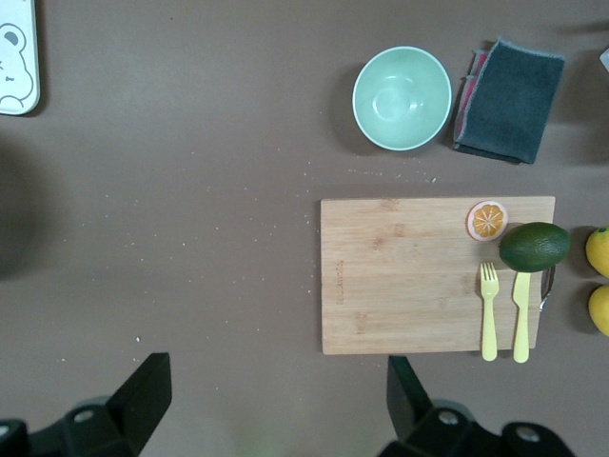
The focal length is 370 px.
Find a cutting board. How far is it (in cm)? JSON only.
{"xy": [401, 257], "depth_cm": 52.6}
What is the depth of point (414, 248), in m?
0.523
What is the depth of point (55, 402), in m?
0.595
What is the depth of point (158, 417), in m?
0.139
